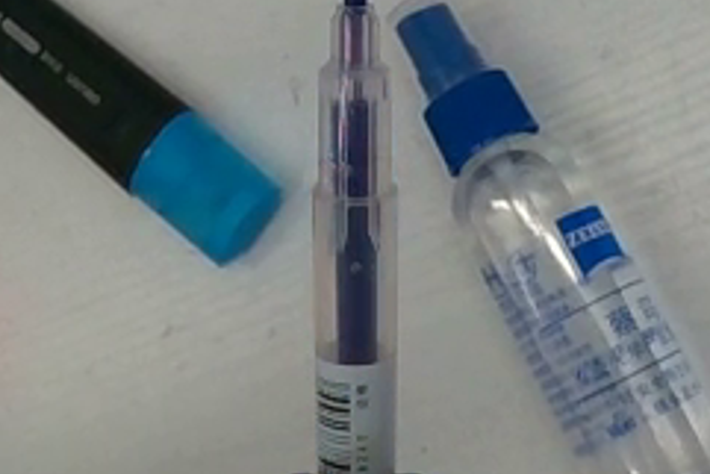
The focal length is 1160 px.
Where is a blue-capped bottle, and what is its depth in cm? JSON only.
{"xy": [608, 360], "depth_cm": 25.0}
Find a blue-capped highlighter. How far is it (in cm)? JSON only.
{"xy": [78, 80], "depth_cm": 29.9}
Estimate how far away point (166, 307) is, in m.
0.309
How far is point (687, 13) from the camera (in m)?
0.270
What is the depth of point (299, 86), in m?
0.297
